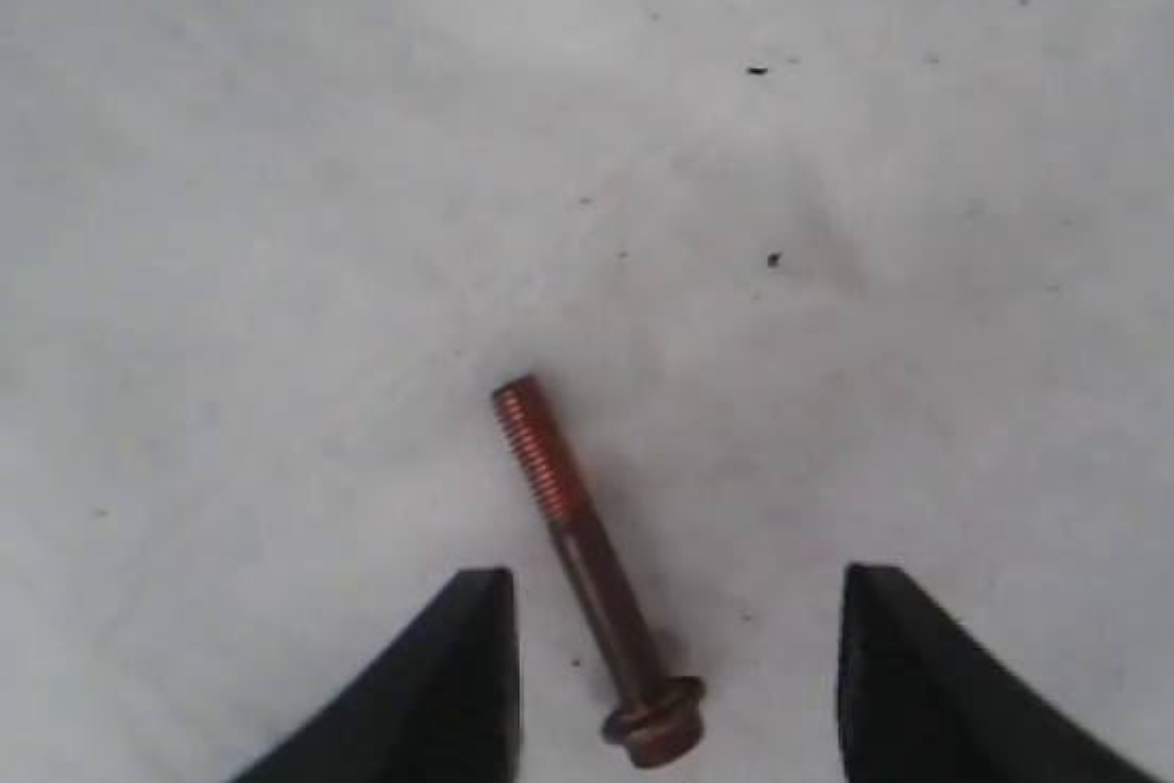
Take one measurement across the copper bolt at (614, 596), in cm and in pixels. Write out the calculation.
Real span ≈ 6.7 cm
Edge pixels: (555, 418), (670, 761)
Span in pixels = sqrt((670 - 555)^2 + (761 - 418)^2) = 362 px
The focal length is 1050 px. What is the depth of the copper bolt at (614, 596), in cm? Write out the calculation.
Distance = focal length * real span / span in pixels = 1050 * 6.7 / 362 = 19.4 cm
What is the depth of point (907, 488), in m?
0.216
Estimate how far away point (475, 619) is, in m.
0.101
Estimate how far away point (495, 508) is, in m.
0.199
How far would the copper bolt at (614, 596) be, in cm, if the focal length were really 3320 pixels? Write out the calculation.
Distance = focal length * real span / span in pixels = 3320 * 6.7 / 362 = 61.4 cm
